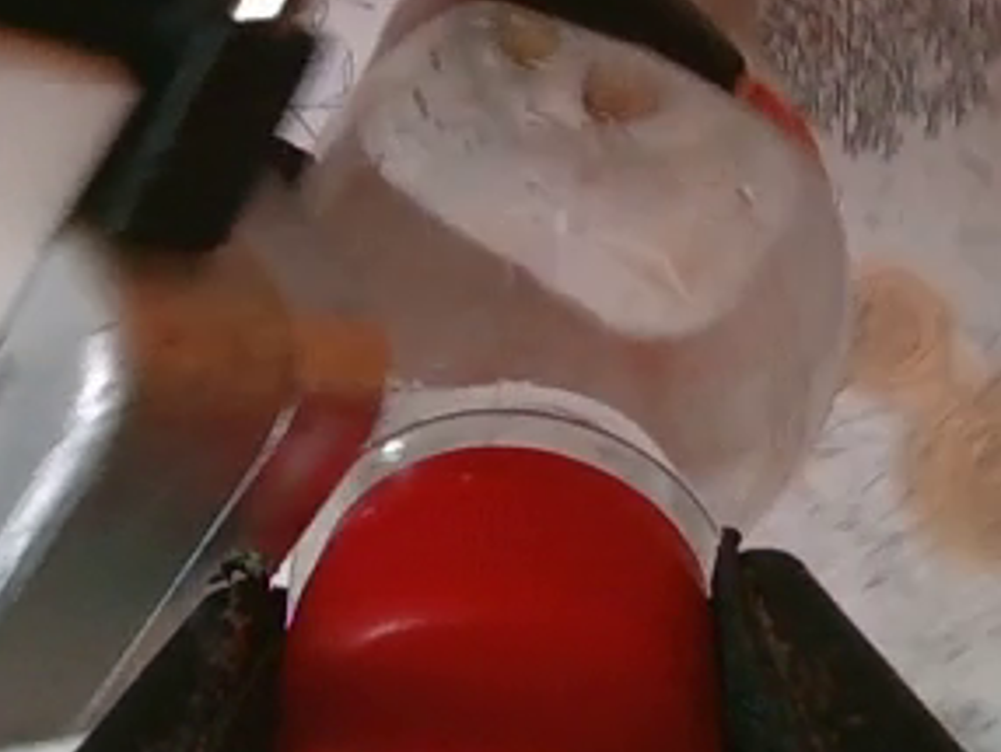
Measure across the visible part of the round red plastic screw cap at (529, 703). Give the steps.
Real size ≈ 2.8 cm
Edge pixels: (285, 703), (715, 703)
Apparent size = 715 - 285 = 430 px
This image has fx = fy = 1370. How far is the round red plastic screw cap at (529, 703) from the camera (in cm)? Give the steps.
Depth = focal length × real size / apparent size = 1370 × 2.8 / 430 = 8.9 cm
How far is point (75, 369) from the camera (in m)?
0.08
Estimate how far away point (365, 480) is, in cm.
9.7
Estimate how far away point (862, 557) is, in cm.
31.3
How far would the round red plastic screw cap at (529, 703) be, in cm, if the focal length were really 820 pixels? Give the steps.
Depth = focal length × real size / apparent size = 820 × 2.8 / 430 = 5.3 cm
